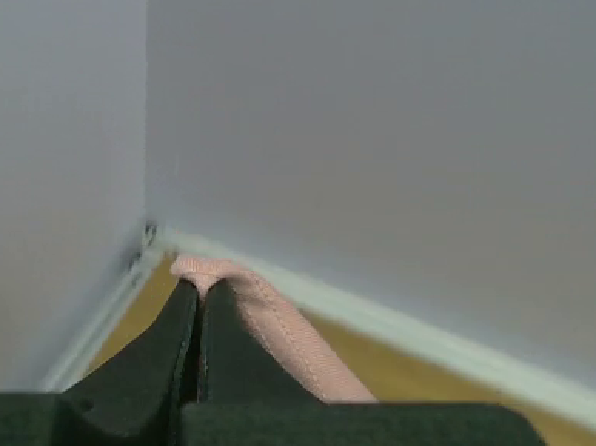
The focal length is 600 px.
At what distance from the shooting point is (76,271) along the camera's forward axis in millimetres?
620

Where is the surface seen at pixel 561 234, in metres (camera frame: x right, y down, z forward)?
(0.244, 0.011, 0.592)

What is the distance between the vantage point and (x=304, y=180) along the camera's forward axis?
2.121 feet

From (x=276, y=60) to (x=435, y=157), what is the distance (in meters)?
0.17

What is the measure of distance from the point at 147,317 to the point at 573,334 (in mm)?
462

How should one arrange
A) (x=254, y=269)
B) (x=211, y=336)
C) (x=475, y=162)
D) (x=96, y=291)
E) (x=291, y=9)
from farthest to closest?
(x=254, y=269) → (x=96, y=291) → (x=475, y=162) → (x=291, y=9) → (x=211, y=336)

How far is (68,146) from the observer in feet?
1.70

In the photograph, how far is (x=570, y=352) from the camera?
2.270 ft

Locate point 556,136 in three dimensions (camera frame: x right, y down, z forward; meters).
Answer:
(0.212, -0.072, 0.524)

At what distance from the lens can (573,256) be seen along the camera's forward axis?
0.60 m

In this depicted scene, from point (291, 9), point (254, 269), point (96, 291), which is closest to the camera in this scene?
point (291, 9)

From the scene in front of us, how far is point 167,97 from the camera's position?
0.63 meters

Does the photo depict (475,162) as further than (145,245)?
No

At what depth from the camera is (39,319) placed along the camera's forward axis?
0.58 metres

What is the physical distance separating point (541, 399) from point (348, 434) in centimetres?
75.7

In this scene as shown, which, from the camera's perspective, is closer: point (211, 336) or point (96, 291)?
point (211, 336)

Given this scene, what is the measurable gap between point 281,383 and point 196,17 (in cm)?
52.3

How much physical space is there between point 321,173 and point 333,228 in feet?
0.25

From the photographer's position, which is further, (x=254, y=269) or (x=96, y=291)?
(x=254, y=269)

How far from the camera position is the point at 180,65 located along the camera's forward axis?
59.2 cm

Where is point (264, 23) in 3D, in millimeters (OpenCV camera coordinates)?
(-31, -177, 534)

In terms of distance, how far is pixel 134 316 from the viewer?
0.67m

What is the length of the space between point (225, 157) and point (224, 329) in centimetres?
56.6
